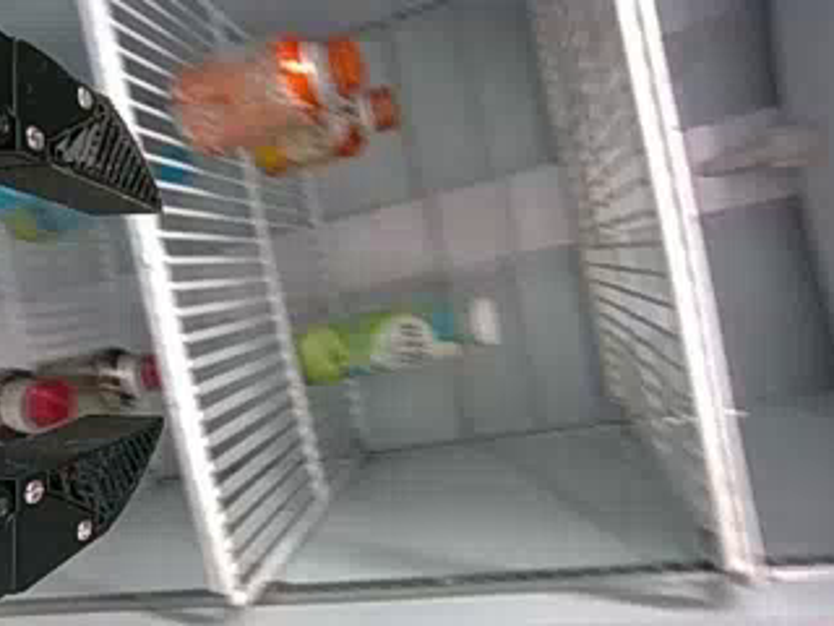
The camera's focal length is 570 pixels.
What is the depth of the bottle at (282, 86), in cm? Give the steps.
True span: about 12.8 cm
Edge pixels: (181, 119), (362, 61)
Span in pixels = sqrt((362 - 181)^2 + (119 - 61)^2) = 190 px
Distance from the camera = focal length * true span / span in pixels = 570 * 12.8 / 190 = 38.4 cm
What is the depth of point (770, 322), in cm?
55.1
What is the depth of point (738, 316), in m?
0.560
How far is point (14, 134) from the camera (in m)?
0.120
